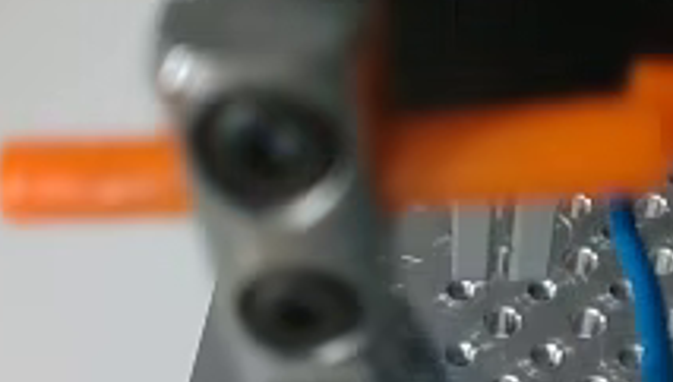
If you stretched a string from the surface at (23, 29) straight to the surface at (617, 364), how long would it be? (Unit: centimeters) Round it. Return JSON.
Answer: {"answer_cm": 150}
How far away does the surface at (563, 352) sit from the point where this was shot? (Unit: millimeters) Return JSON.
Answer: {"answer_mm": 219}
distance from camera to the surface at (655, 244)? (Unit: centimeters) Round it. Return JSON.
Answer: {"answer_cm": 24}
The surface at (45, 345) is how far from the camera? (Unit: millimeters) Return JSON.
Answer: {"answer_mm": 1079}
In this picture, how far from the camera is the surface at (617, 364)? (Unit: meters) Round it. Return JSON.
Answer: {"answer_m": 0.21}
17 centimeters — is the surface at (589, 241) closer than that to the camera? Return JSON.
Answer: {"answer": false}
